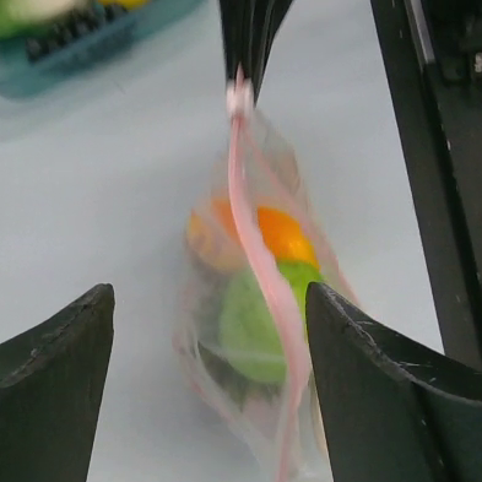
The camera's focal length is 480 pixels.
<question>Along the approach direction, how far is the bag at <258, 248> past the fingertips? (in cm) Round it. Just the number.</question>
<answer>4</answer>
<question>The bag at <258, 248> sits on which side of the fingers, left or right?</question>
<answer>right</answer>
